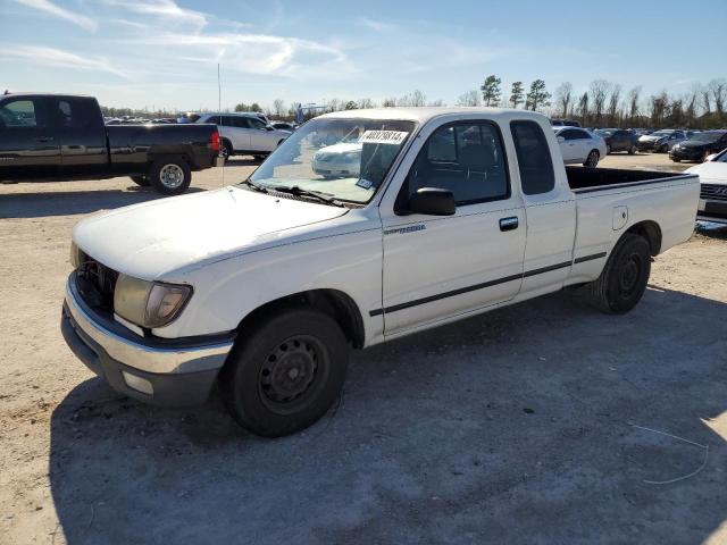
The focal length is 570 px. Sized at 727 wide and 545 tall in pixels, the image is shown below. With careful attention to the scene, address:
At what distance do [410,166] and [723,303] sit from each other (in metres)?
4.18

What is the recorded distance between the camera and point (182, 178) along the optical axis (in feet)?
41.6

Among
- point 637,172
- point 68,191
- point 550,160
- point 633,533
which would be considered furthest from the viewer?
point 68,191

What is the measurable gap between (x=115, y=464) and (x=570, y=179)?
532 centimetres

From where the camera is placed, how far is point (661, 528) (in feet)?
8.61

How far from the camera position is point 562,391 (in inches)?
155

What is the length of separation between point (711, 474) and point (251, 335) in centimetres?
254

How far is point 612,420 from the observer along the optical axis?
141 inches

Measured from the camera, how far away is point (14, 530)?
2.57m

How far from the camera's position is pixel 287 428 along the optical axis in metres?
3.30

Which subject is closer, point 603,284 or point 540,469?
point 540,469

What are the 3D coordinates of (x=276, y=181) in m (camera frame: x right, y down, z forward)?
(-0.63, -0.66, 4.15)

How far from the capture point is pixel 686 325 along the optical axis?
5.23 m

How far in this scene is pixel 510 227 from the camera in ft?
13.3

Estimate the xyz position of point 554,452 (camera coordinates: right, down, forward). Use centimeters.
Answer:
(107, 101, 321)

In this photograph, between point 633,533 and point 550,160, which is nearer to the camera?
point 633,533

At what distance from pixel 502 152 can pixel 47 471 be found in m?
3.47

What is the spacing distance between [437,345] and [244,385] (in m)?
2.04

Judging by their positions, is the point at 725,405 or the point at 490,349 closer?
the point at 725,405

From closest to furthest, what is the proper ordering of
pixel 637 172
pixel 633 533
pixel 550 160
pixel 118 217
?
1. pixel 633 533
2. pixel 118 217
3. pixel 550 160
4. pixel 637 172

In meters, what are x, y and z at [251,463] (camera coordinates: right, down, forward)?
(-0.60, 1.03, 3.08)

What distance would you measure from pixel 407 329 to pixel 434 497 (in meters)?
1.20

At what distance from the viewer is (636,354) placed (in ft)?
15.1
